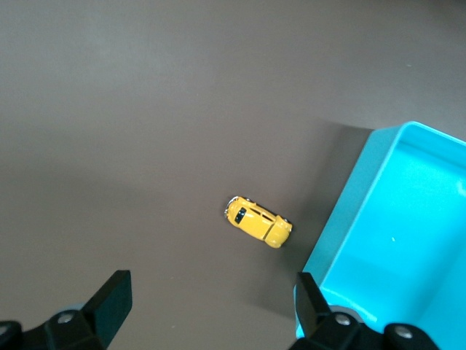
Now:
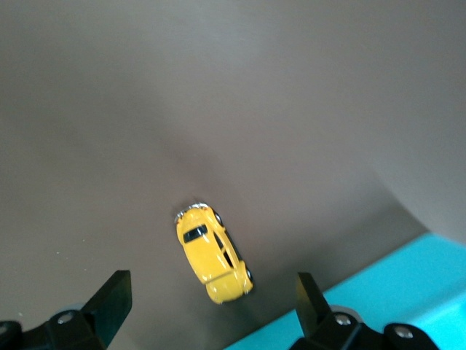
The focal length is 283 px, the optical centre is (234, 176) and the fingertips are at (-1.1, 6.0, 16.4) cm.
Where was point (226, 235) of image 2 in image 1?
[258, 206]
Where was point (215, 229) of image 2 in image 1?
[250, 206]
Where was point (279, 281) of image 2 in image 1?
[306, 213]
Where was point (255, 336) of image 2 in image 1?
[313, 254]
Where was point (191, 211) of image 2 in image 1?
[231, 205]
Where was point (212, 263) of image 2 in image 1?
[261, 226]
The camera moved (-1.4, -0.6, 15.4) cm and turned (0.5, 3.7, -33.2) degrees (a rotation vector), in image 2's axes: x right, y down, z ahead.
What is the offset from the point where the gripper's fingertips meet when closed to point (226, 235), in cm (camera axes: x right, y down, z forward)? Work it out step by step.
In image 1: (258, 206)
Lens distortion: small
With the camera's turn undone = (258, 206) rotated by (-0.5, -3.7, 33.2) degrees = (220, 211)
Disparity in y = 211 − 235 = -24 px
Pixels from centre = 211 − 176 = 35 px
Depth = (focal length × move down − pixels from centre × move ahead) ÷ disparity = (283 × (-0.6) − 35 × 15.4) ÷ (-24) = (-169.8 − 539) ÷ (-24) = -708.8 ÷ (-24) = 29.5 cm
Right of the camera = (x − centre x) × depth ÷ focal length = (226 − 234) × 29.5 ÷ 283 = -0.8 cm
Down from the camera = (y − centre y) × depth ÷ focal length = (235 − 176) × 29.5 ÷ 283 = 6.2 cm
Offset = (right, down, depth) − fingertips = (-0.8, 6.2, 29.5) − (-1.1, 6.0, 16.4) = (0.3, 0.2, 13.1) cm
Between the fingers? no
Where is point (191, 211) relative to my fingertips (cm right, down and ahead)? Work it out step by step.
In image 1: (231, 205)
Lens distortion: small, but the point shifts too little to triangulate reliably
Estimated depth ≈ 28.9 cm
Right of the camera = (x − centre x) × depth ÷ focal length = (191 − 234) × 28.9 ÷ 283 = -4.4 cm
Down from the camera = (y − centre y) × depth ÷ focal length = (211 − 176) × 28.9 ÷ 283 = 3.6 cm
Offset = (right, down, depth) − fingertips = (-4.4, 3.6, 28.9) − (-1.1, 6.0, 16.4) = (-3.3, -2.4, 12.5) cm
Between the fingers? no
